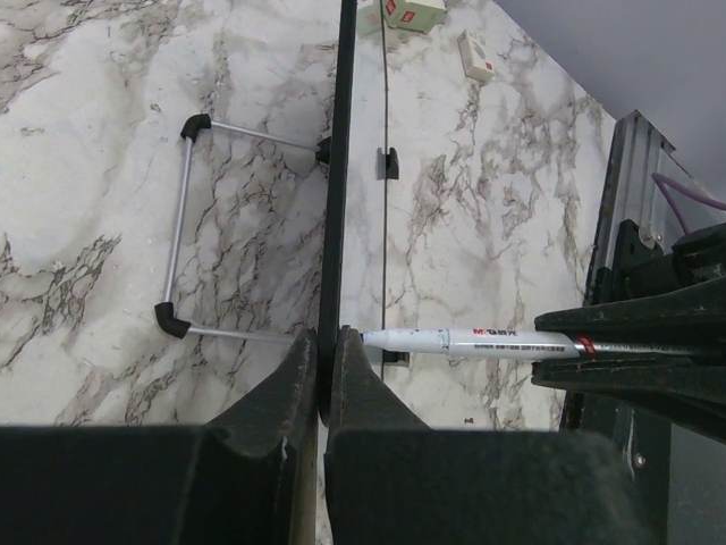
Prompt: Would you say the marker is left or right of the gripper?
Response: right

